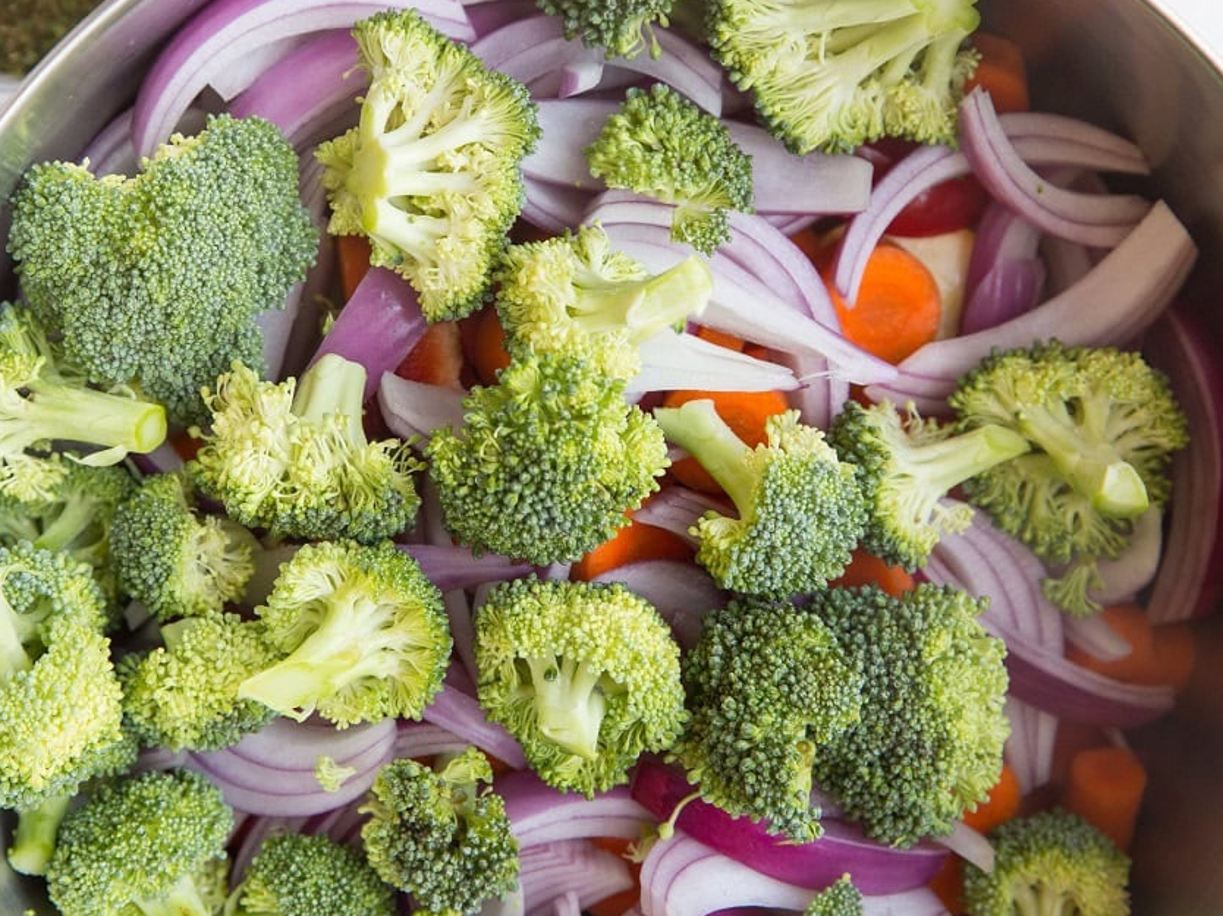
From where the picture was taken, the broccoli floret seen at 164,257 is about 0.372 metres away.
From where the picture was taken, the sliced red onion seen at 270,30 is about 0.390 metres away.
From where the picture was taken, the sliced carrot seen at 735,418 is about 0.404 metres away.
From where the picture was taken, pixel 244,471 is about 0.373 metres away.
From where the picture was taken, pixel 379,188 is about 0.374 metres away.
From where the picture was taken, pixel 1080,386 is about 0.406 metres away.
